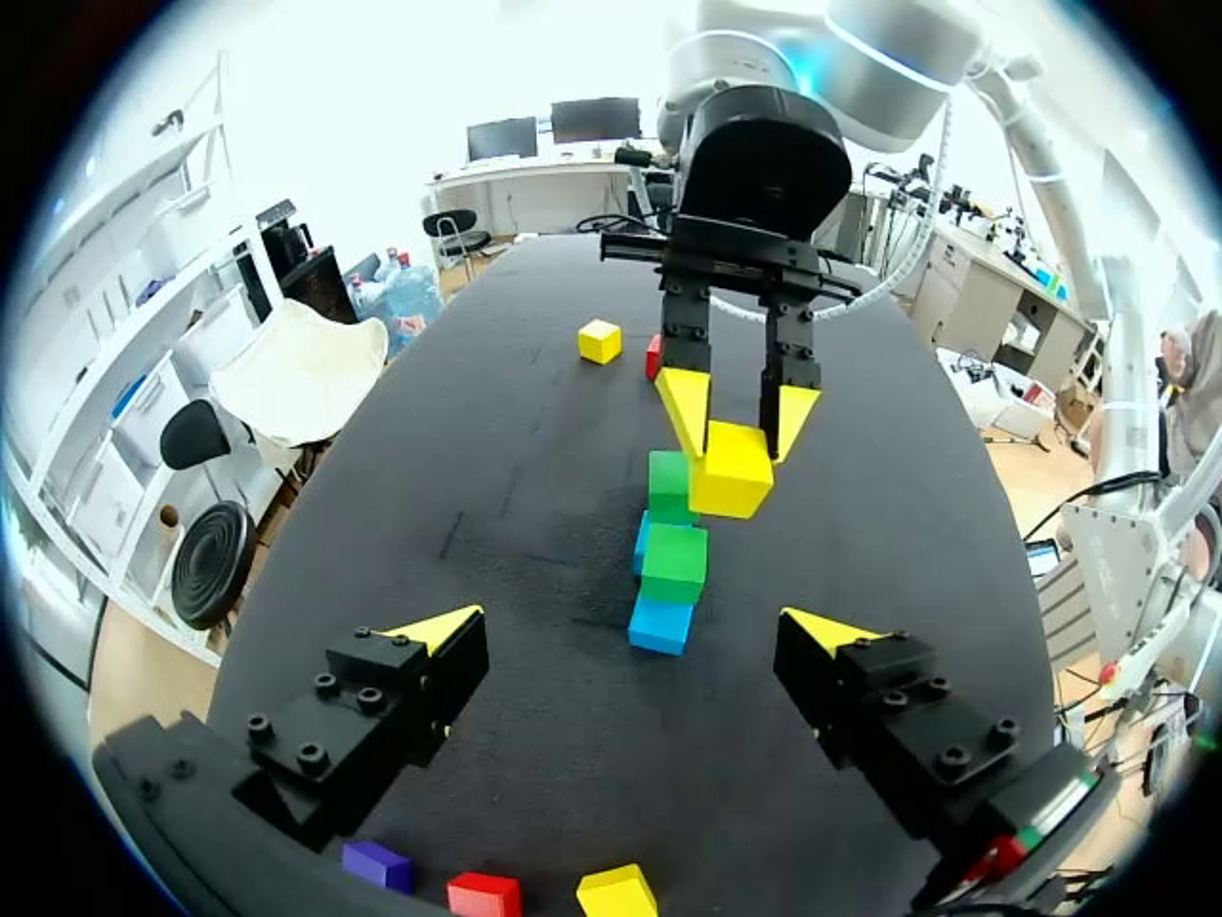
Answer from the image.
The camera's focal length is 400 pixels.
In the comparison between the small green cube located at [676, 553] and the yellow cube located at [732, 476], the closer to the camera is the yellow cube.
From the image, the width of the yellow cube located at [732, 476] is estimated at 3.6 cm.
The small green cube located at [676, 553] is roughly 3.0 cm across.
